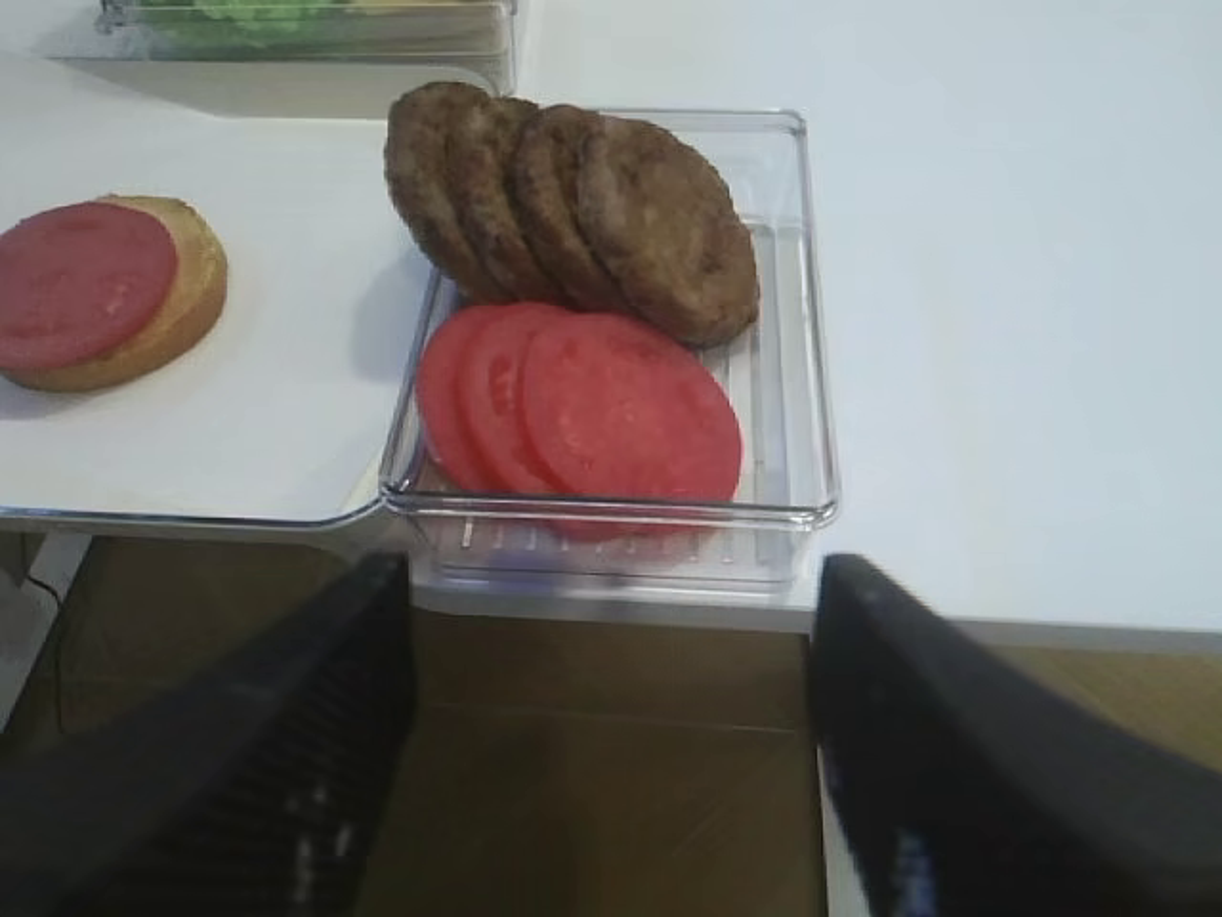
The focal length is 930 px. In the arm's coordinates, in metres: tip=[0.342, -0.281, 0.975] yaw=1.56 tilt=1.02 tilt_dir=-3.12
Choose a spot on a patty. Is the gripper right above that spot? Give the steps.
Patty: pixel (659, 220)
Going straight down, the gripper lands at: (645, 882)
Error right in the image ≈ 0.011 m
Error up in the image ≈ 0.211 m
Image right, in the arm's axes = (cos(yaw), sin(yaw)) = (cos(1.56), sin(1.56)) = (0.011, 1.000)
Image up, in the arm's axes = (-sin(yaw), cos(yaw)) = (-1.000, 0.011)
Move = error right × image right + error up × image up = 0.011 × (0.011, 1.000) + 0.211 × (-1.000, 0.011) = (-0.211, 0.013) m
New position = tip + move = (0.342, -0.281) + (-0.211, 0.013) = (0.131, -0.268) m
Length of the move = √((-0.211)² + 0.013²) = 0.211 m
Lined up (within 0.02 m)? 0.211 ≥ 0.02, so no
